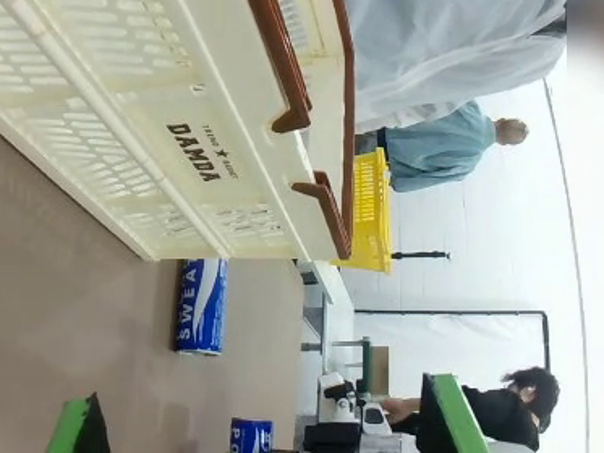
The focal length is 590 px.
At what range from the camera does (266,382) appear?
102.1cm

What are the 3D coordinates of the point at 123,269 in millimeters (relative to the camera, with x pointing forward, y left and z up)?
(531, 166, -40)

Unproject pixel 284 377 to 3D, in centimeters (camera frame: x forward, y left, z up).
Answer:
(116.7, 3.3, -30.7)

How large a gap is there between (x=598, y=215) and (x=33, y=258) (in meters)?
4.94

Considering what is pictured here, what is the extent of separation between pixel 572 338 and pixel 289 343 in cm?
377.9

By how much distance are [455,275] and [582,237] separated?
3.709ft

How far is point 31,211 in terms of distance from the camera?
396mm

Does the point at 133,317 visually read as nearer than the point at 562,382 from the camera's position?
Yes

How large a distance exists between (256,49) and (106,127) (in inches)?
4.88

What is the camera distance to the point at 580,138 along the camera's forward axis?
4.82 metres

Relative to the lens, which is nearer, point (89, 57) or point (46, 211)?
point (89, 57)

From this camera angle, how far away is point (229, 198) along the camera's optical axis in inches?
17.29

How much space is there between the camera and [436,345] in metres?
4.51

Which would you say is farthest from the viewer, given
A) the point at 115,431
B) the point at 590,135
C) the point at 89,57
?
the point at 590,135

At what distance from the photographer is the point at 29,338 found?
0.39 meters

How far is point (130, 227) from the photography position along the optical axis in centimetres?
49.6

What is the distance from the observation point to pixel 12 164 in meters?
0.37

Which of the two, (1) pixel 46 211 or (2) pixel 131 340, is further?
(2) pixel 131 340

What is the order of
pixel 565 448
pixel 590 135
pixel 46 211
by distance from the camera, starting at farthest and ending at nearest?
1. pixel 590 135
2. pixel 565 448
3. pixel 46 211

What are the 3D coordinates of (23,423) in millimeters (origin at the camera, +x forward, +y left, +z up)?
(370, 197, -142)

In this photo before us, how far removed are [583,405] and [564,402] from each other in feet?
0.53

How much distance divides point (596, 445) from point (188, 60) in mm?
4585

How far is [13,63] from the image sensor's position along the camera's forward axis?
290mm
